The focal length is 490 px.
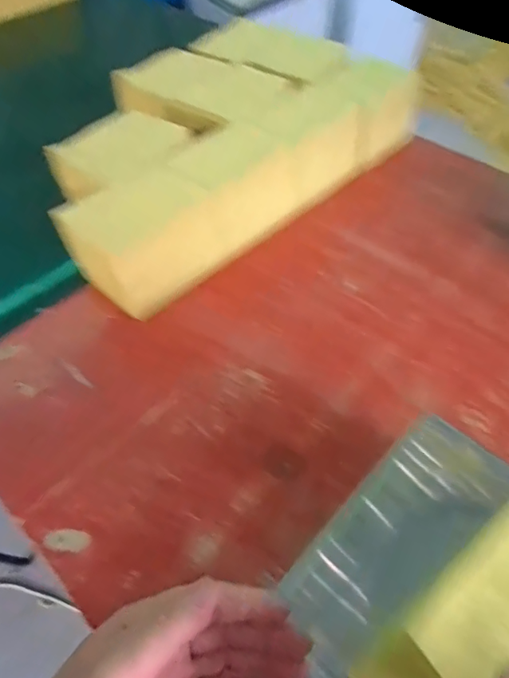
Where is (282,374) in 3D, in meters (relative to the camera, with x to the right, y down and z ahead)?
(0.033, 0.042, 0.572)

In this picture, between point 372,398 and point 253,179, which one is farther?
point 253,179

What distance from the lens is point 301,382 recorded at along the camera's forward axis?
565mm

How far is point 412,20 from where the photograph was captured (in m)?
2.171

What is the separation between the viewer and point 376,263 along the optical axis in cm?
67.1

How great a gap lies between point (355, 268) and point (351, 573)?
16.92 inches

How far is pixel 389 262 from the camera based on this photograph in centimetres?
67.0

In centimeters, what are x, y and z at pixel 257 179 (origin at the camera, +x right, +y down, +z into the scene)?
(0.4, -24.4, 74.5)

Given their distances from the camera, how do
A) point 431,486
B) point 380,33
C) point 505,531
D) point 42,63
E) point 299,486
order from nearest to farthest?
point 505,531, point 431,486, point 299,486, point 42,63, point 380,33

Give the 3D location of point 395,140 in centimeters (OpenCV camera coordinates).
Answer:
(24.9, -35.1, 85.8)

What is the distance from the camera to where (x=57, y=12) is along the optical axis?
5.188ft

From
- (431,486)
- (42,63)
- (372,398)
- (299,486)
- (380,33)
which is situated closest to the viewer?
(431,486)

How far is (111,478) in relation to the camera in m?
0.504

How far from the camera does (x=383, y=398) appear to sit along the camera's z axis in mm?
554

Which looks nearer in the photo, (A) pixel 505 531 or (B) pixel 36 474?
(A) pixel 505 531

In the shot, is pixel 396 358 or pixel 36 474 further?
pixel 396 358

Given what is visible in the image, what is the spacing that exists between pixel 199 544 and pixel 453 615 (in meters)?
0.270

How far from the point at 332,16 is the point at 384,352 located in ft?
6.290

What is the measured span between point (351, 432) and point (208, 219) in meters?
0.370

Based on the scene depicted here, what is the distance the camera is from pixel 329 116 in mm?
798

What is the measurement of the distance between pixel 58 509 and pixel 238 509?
0.592 feet

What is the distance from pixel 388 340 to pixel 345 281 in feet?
0.349

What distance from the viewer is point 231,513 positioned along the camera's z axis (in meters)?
0.477
